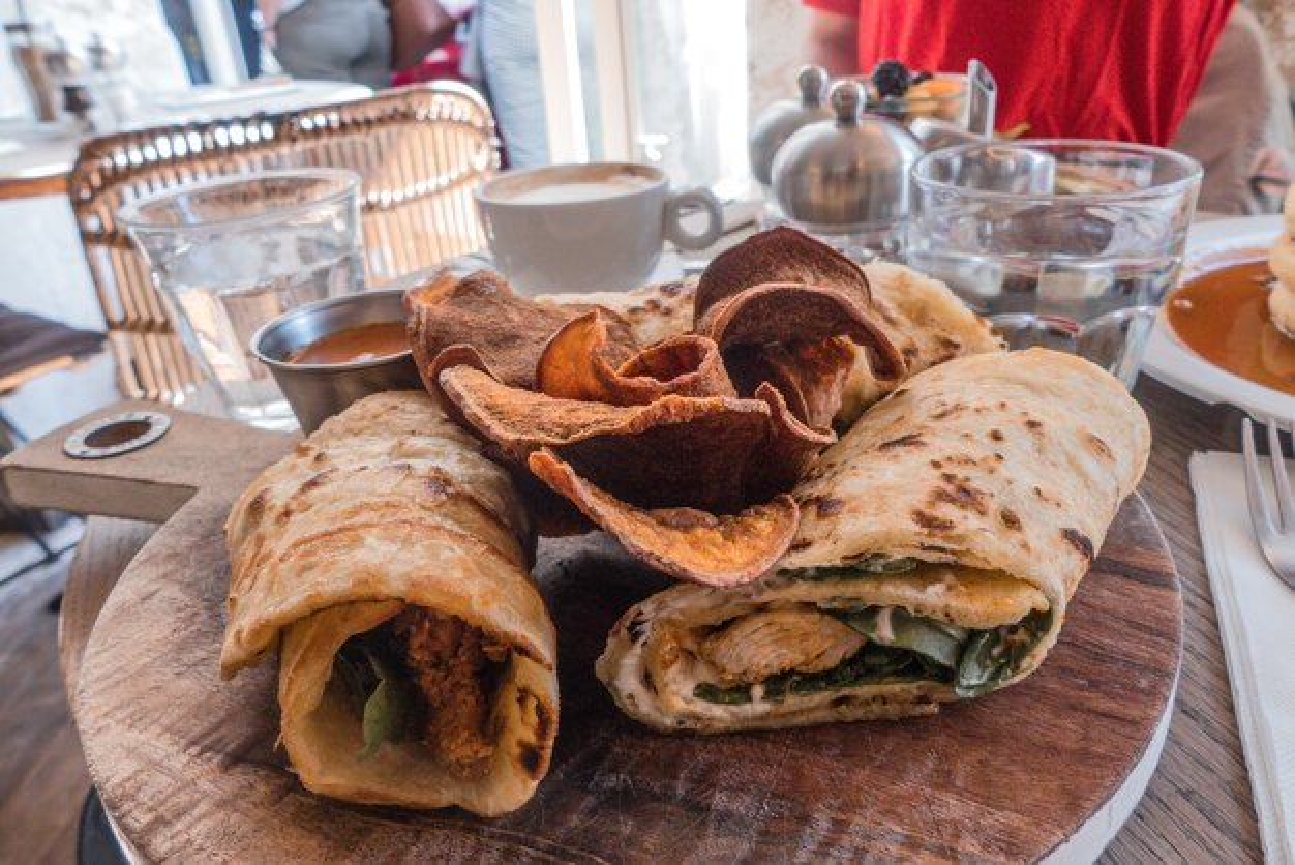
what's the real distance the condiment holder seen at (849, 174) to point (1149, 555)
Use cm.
24.7 cm.
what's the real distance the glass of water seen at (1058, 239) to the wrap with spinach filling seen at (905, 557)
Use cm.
19.0 cm.
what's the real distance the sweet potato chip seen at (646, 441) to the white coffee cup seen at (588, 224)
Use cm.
21.6 cm.
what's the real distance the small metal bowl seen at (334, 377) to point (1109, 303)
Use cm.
27.0 cm.
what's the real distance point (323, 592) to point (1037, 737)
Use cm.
17.3 cm.
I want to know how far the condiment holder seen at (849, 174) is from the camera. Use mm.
555 mm.
